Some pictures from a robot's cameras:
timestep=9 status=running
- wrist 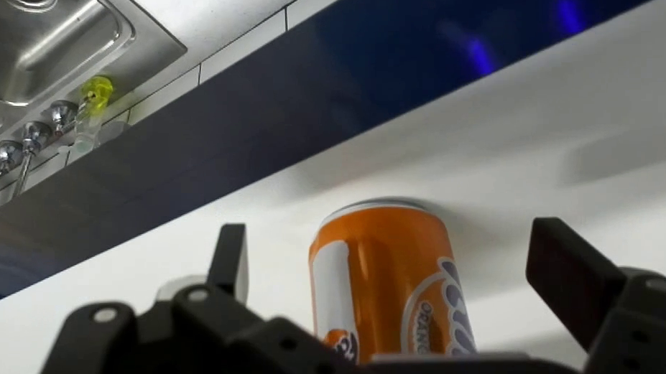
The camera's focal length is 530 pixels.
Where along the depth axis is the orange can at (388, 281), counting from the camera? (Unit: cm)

17.6 cm

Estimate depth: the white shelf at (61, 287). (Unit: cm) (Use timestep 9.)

23.9 cm

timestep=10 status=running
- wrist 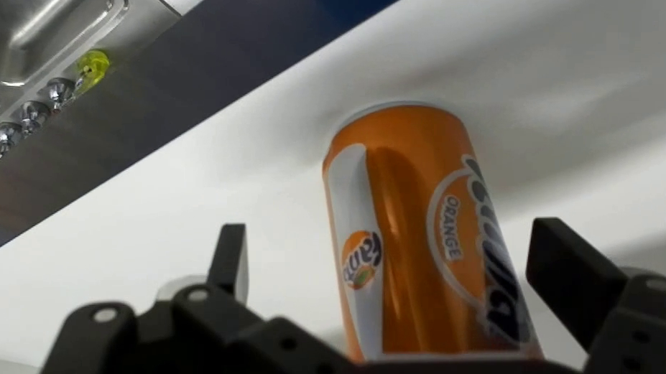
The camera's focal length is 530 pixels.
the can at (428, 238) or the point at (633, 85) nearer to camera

the can at (428, 238)

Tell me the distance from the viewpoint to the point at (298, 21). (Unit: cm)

17.5 cm

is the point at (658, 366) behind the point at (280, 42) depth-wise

no

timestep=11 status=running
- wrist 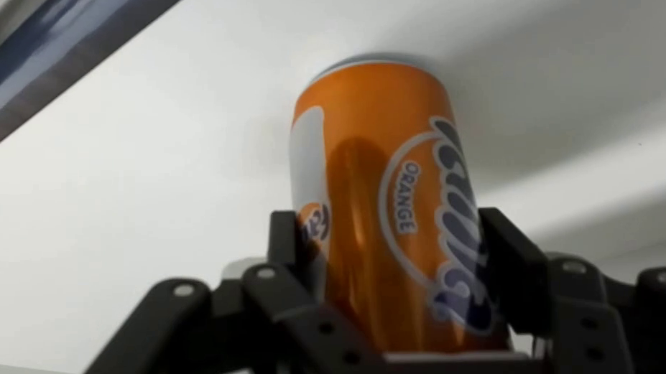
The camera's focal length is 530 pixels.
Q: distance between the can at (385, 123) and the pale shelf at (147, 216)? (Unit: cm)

13.5 cm

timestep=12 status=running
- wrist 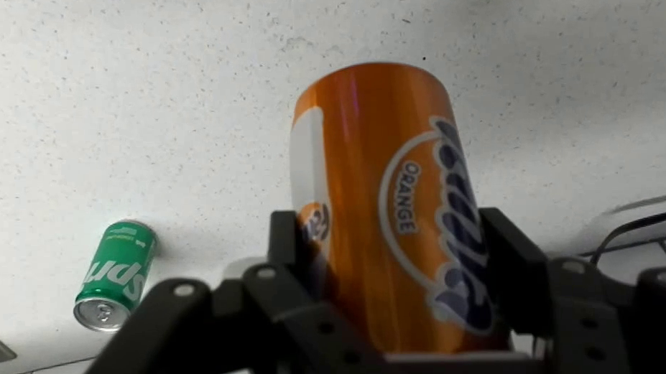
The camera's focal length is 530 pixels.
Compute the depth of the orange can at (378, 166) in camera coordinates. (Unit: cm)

14.4 cm

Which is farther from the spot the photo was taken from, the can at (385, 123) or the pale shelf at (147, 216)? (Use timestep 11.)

the pale shelf

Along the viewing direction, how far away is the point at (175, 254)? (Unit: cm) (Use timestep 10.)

26.8 cm

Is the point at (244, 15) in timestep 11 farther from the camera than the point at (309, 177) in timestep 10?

no

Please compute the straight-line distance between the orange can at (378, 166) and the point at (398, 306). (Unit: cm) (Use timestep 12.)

3.9 cm

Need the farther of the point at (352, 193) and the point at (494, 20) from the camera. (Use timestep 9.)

the point at (352, 193)

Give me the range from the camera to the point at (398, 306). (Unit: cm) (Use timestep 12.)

12.3 cm

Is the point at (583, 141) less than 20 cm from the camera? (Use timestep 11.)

no

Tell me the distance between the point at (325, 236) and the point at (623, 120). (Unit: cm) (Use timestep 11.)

15.4 cm

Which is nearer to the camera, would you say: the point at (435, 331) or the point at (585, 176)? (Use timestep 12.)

the point at (435, 331)

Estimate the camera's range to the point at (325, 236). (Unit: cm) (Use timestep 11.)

13.9 cm

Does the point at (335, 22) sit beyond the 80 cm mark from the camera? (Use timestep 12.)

no

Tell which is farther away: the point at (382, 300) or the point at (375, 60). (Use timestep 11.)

the point at (375, 60)

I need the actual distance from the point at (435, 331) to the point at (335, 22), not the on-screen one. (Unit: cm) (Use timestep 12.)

32.5 cm

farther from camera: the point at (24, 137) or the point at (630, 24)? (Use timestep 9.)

the point at (24, 137)

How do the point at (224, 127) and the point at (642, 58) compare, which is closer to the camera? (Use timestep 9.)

the point at (642, 58)

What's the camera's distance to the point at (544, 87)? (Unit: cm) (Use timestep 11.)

20.0 cm

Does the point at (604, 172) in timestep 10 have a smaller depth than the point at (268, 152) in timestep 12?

yes

